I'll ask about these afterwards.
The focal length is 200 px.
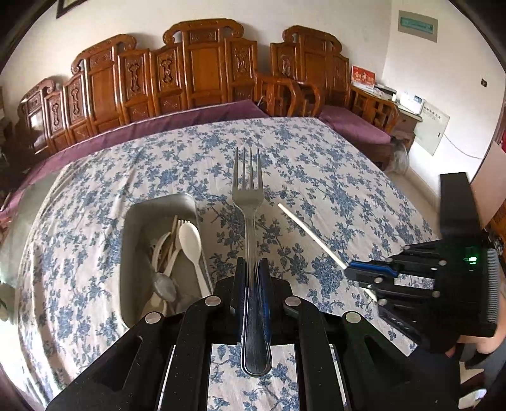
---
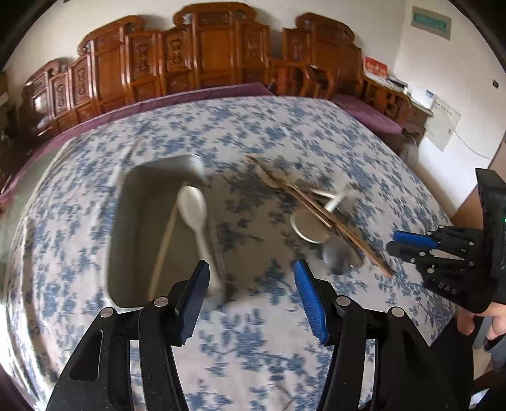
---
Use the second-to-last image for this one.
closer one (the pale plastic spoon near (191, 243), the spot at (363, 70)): The pale plastic spoon near (191, 243)
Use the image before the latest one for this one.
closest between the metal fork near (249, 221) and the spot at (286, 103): The metal fork near (249, 221)
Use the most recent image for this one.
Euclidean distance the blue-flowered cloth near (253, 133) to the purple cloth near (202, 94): 0.75 m
